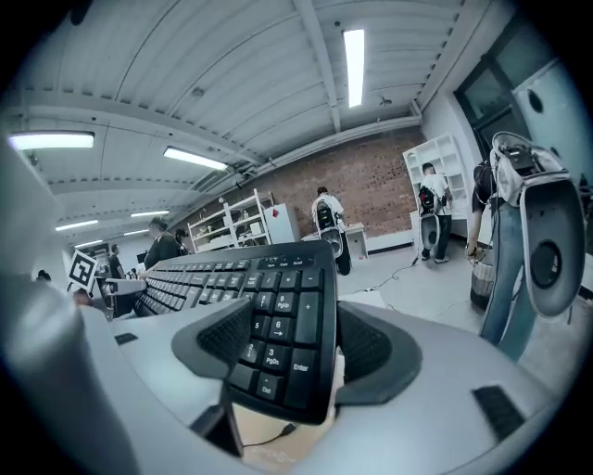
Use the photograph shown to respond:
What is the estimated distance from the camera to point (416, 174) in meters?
2.03

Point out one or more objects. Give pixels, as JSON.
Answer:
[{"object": "keyboard", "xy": [279, 344]}]

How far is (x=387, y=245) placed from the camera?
272.1 cm

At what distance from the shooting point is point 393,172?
245.3 cm

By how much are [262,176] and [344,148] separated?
2111mm

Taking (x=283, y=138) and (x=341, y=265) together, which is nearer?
(x=341, y=265)

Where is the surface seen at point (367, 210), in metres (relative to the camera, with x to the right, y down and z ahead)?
(1.566, -0.494, 2.783)

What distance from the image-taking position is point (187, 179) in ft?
9.69

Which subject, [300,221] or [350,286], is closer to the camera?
[350,286]

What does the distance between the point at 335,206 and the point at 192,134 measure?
2.43 metres

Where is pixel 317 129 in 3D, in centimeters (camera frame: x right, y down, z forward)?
(48.6, -219.6, 254.8)

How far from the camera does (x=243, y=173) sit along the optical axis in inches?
124.00

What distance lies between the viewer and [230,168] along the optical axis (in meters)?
3.04

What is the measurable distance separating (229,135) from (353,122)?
2.56 metres

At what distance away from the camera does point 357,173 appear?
8.928ft

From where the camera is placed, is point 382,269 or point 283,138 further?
point 283,138

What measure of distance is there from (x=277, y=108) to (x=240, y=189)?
2.52 meters

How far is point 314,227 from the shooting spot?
3.25m
